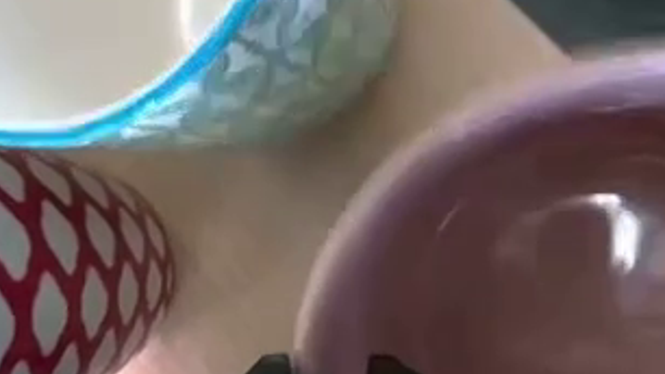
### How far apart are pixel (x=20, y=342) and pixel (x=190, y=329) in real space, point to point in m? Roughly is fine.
0.07

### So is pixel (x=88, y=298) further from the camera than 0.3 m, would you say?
no

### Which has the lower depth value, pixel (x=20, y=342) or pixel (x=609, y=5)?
pixel (x=20, y=342)

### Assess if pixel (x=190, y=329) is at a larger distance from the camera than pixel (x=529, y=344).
yes

